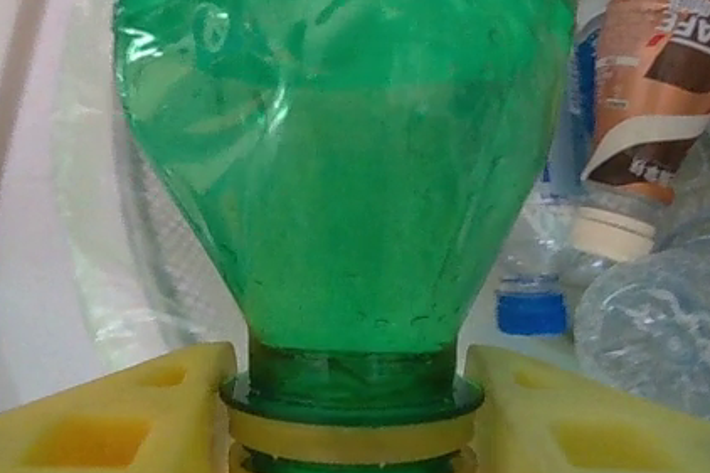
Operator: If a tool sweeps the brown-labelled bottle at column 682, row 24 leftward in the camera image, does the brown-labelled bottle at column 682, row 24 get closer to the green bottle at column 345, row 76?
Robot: yes
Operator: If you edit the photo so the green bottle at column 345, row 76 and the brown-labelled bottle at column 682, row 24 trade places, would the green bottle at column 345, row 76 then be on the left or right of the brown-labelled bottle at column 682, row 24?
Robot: right
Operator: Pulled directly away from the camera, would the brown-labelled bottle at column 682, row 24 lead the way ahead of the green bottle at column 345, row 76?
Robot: yes
